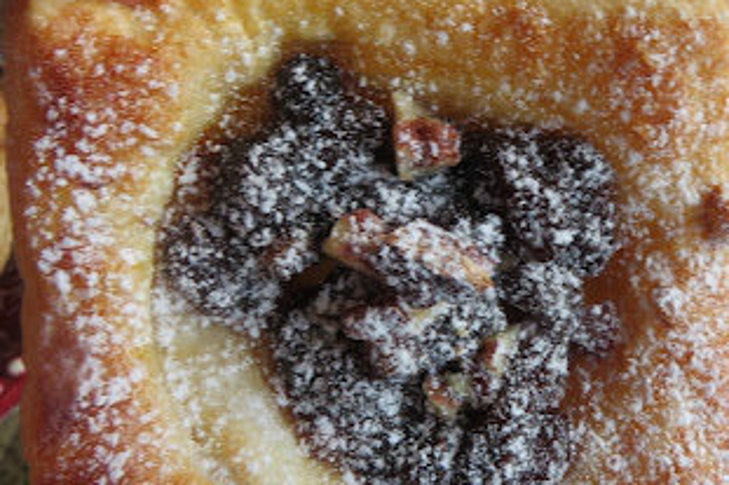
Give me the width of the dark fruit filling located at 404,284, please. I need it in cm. Roughly 5.4 cm
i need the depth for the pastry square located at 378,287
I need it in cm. Roughly 19.8 cm
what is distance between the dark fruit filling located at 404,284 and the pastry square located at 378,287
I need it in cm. Roughly 0.6 cm
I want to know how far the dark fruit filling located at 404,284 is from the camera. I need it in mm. Roughly 193 mm
